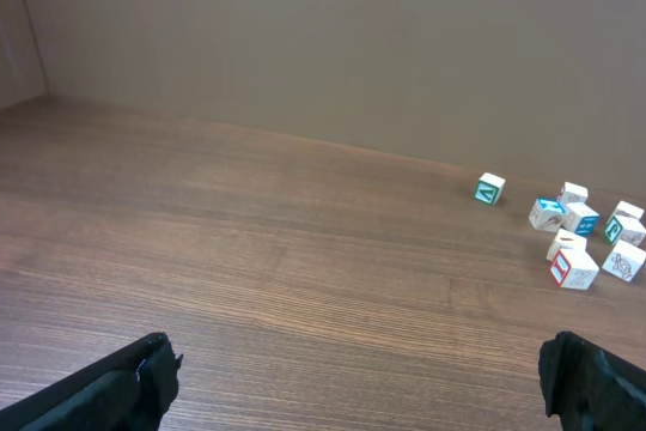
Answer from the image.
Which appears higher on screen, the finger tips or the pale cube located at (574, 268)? the pale cube located at (574, 268)
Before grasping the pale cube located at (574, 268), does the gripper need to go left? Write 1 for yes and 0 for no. 0
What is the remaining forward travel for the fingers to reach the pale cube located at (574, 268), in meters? 0.255 metres
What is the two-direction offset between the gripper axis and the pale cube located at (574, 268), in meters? 0.211 metres to the right, then 0.145 metres down
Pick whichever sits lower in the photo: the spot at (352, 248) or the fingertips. the fingertips
